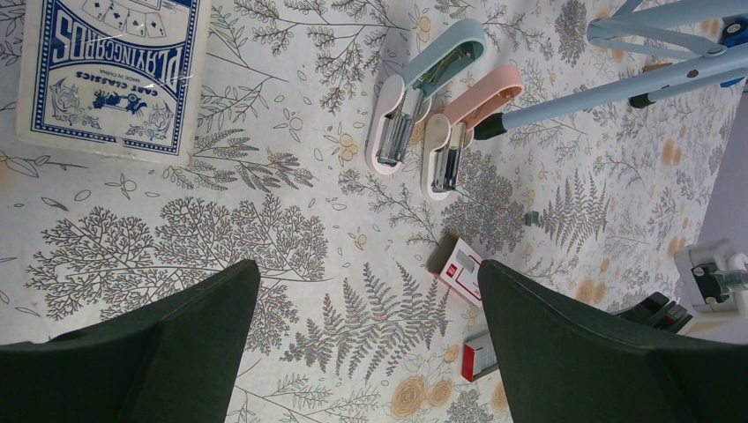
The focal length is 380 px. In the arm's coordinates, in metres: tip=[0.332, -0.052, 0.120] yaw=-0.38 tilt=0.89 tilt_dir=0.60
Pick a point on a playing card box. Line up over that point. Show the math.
Playing card box: pixel (113, 50)
Where the gripper would land: (273, 220)
Offset right in the image ≈ -0.076 m
Offset up in the image ≈ 0.086 m
Image right, in the arm's axes = (cos(yaw), sin(yaw)) = (cos(-0.38), sin(-0.38)) = (0.929, -0.371)
Image up, in the arm's axes = (-sin(yaw), cos(yaw)) = (0.371, 0.929)
Move = offset right × image right + offset up × image up = -0.076 × (0.929, -0.371) + 0.086 × (0.371, 0.929) = (-0.039, 0.108) m
Target = tip + move = (0.332, -0.052) + (-0.039, 0.108) = (0.293, 0.056) m
Length of the move = √((-0.039)² + 0.108²) = 0.115 m
Lined up already (within 0.02 m)? 0.115 ≥ 0.02, so no
